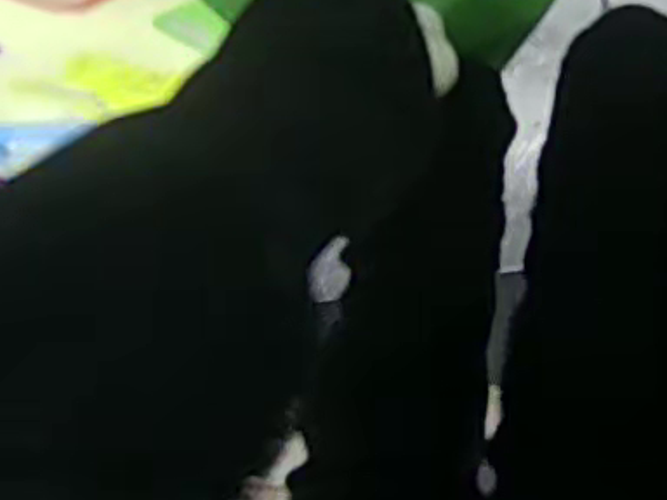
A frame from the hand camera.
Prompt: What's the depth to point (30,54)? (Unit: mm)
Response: 208 millimetres

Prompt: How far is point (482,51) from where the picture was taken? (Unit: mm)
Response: 122 millimetres

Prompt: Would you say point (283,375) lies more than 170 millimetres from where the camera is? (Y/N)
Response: N

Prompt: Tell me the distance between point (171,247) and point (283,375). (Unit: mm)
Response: 12 millimetres

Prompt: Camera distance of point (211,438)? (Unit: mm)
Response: 65 millimetres

